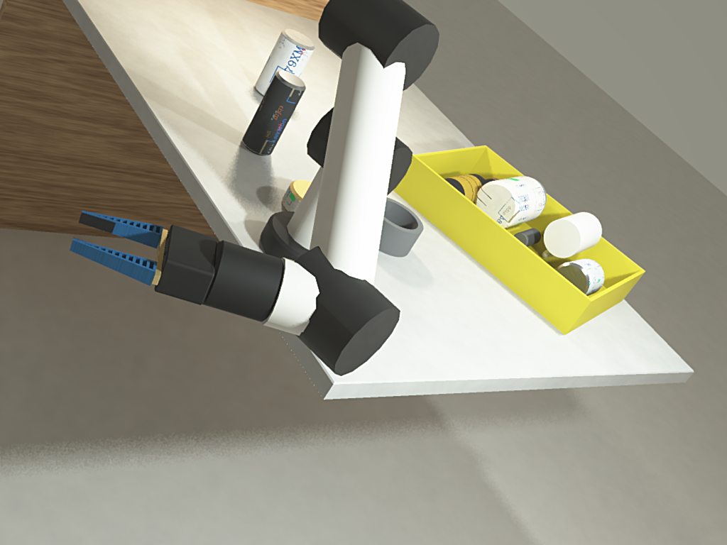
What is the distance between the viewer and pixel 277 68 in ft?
5.863

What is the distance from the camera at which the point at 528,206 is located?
5.960 feet

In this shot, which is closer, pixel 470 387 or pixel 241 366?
pixel 470 387

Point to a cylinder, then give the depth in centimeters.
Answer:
(529, 237), 183.0 centimeters

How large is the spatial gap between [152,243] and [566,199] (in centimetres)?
370.6

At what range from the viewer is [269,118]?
1574 mm

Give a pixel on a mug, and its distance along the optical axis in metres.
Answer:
(571, 235), 1.773 metres

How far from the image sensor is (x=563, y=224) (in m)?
1.779

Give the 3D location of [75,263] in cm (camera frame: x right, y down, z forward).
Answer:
(-67.4, -2.1, 233.0)

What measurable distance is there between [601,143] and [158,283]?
16.476 feet

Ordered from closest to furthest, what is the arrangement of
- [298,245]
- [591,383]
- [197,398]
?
[298,245]
[591,383]
[197,398]

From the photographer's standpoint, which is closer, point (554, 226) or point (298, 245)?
point (298, 245)

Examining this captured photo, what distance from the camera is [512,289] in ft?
5.506

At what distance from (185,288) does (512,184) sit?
93.5 centimetres

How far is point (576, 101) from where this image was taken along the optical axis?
20.452ft

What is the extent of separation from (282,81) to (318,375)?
53.7 centimetres

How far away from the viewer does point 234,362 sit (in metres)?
2.330

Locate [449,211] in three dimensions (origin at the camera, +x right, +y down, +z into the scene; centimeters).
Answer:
(14.8, -10.5, 171.8)

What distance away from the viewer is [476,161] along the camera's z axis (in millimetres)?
1990
